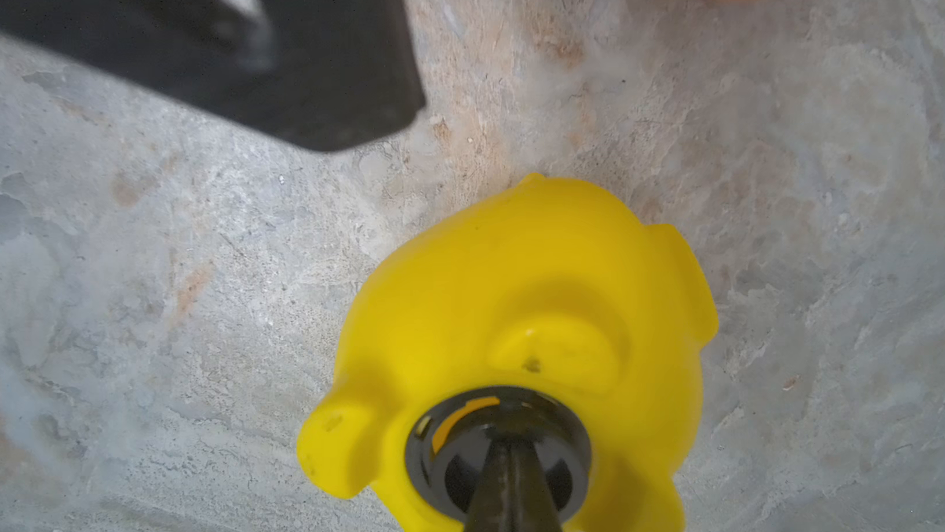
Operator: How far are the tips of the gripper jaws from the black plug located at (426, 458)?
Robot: 0.8 in
